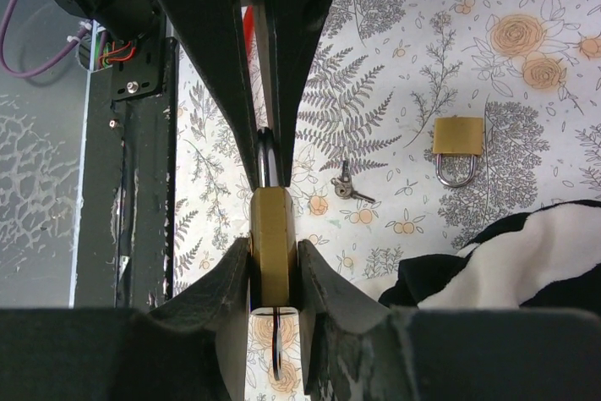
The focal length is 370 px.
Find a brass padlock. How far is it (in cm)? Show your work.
Position in the image: (456, 130)
Opposite edges: (456, 187), (459, 117)
Apparent size = √((459 − 456)² + (187 − 117)²) = 70 px
Physical size ≈ 5.7 cm
Distance from the camera = focal length × physical size / apparent size = 370 × 5.7 / 70 = 30.1 cm
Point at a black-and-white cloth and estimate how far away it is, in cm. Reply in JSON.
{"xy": [549, 259], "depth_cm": 21.3}
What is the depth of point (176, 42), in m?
0.437
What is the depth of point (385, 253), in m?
0.309
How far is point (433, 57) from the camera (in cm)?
32.6
